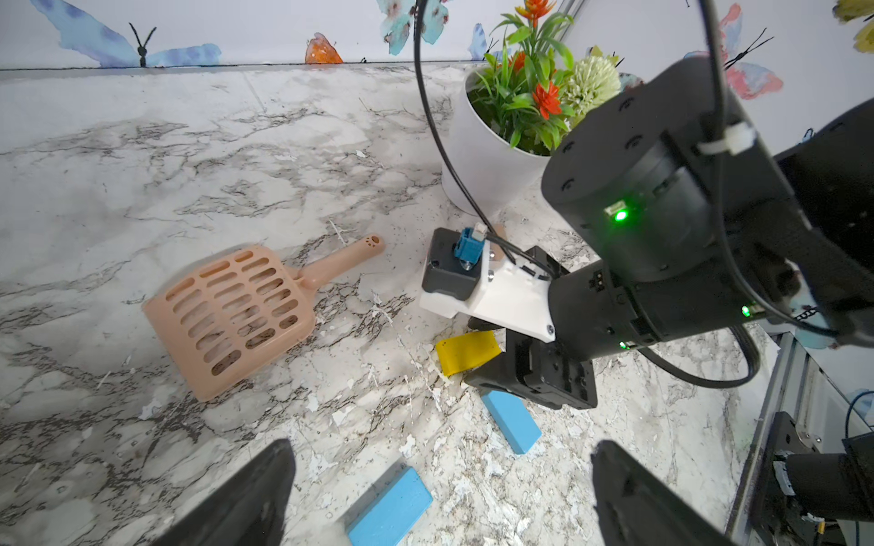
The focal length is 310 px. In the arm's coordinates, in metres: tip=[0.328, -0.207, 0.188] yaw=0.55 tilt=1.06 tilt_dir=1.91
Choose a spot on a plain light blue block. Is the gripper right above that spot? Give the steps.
Plain light blue block: at (402, 503)
Where the gripper would land: (360, 469)
Offset right in the image ≈ 0.031 m
Offset up in the image ≈ -0.020 m
Image right, in the arm's axes = (cos(yaw), sin(yaw)) = (cos(0.55), sin(0.55)) = (0.853, 0.523)
Image up, in the arm's axes = (-sin(yaw), cos(yaw)) = (-0.523, 0.853)
Move = offset right × image right + offset up × image up = 0.031 × (0.853, 0.523) + (-0.020) × (-0.523, 0.853) = (0.037, -0.001) m
New position = tip + move = (0.328, -0.207) + (0.037, -0.001) = (0.365, -0.208) m
Distance to move = √(0.037² + (-0.001)²) = 0.037 m
Lined up (within 0.02 m)? 0.037 ≥ 0.02, so no
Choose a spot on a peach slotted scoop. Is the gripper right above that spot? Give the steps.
Peach slotted scoop: at (238, 313)
Where the gripper would land: (360, 469)
Offset right in the image ≈ -0.108 m
Offset up in the image ≈ 0.094 m
Image right, in the arm's axes = (cos(yaw), sin(yaw)) = (cos(0.55), sin(0.55)) = (0.853, 0.523)
Image up, in the arm's axes = (-sin(yaw), cos(yaw)) = (-0.523, 0.853)
Move = offset right × image right + offset up × image up = -0.108 × (0.853, 0.523) + 0.094 × (-0.523, 0.853) = (-0.141, 0.024) m
New position = tip + move = (0.328, -0.207) + (-0.141, 0.024) = (0.187, -0.183) m
Distance to move = √((-0.141)² + 0.024²) = 0.143 m
Lined up (within 0.02 m)? 0.143 ≥ 0.02, so no
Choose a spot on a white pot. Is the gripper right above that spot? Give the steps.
White pot: at (496, 169)
Where the gripper would land: (360, 469)
Offset right in the image ≈ 0.093 m
Offset up in the image ≈ 0.254 m
Image right, in the arm's axes = (cos(yaw), sin(yaw)) = (cos(0.55), sin(0.55)) = (0.853, 0.523)
Image up, in the arm's axes = (-sin(yaw), cos(yaw)) = (-0.523, 0.853)
Move = offset right × image right + offset up × image up = 0.093 × (0.853, 0.523) + 0.254 × (-0.523, 0.853) = (-0.054, 0.265) m
New position = tip + move = (0.328, -0.207) + (-0.054, 0.265) = (0.274, 0.058) m
Distance to move = √((-0.054)² + 0.265²) = 0.270 m
Lined up (within 0.02 m)? 0.270 ≥ 0.02, so no
